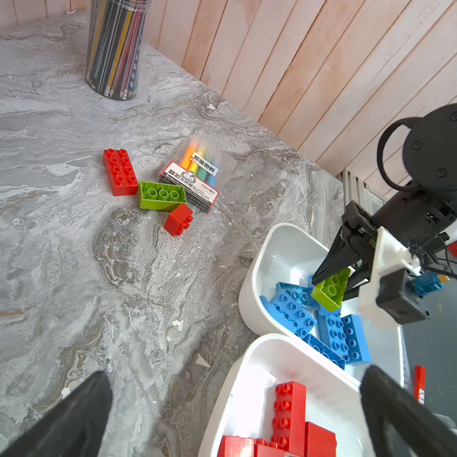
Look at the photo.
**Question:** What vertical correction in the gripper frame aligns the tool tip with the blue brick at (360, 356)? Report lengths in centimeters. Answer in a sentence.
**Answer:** Move the gripper 22.0cm down.

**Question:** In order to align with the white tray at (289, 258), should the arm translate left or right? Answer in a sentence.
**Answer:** I'd say right.

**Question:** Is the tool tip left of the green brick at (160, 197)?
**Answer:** No.

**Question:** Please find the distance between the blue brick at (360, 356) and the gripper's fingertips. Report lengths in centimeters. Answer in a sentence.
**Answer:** That's about 34.5cm.

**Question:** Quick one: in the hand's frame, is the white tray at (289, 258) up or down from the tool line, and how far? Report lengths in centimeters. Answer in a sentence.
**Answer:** Move 13.6cm down.

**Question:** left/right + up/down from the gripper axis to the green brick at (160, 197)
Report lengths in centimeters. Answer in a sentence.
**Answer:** Go 10.2cm to the left and 3.1cm down.

